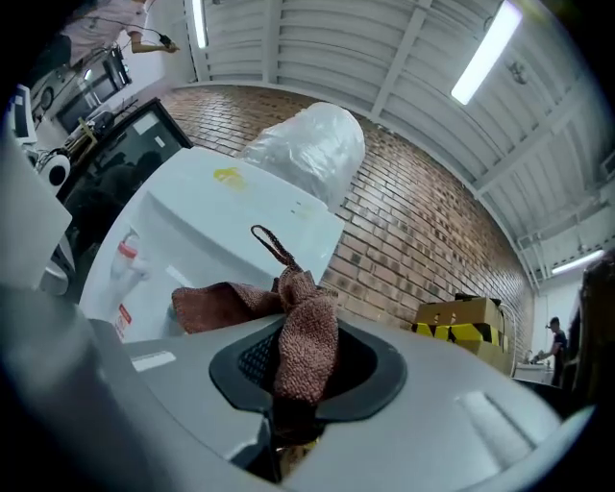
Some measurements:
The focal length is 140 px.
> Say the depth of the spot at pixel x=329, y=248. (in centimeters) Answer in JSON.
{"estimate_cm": 14.7}
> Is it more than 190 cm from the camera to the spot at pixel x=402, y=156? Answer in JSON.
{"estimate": false}
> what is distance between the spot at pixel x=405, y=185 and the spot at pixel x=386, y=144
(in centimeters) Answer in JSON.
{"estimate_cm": 47.7}
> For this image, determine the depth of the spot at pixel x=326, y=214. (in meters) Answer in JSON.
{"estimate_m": 0.159}
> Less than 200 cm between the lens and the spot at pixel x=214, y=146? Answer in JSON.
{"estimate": true}
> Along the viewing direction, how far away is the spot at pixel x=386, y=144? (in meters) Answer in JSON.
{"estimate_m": 1.012}
